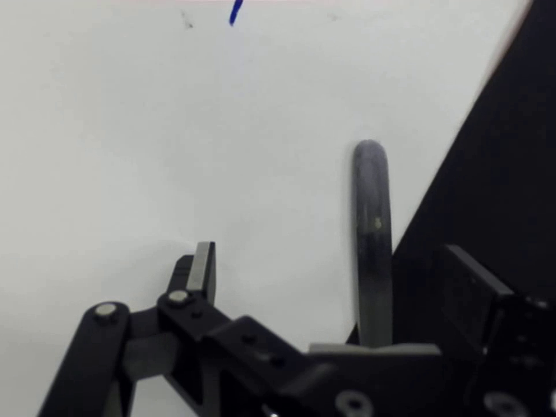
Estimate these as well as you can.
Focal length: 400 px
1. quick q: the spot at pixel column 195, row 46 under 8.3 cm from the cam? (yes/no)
no
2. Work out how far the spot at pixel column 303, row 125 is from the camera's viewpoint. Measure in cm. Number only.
16.2
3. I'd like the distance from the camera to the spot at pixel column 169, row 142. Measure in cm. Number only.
15.5
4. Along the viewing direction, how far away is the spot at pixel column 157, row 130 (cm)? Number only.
15.3
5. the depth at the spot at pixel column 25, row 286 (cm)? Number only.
15.3
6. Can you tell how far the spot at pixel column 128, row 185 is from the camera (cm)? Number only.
15.4
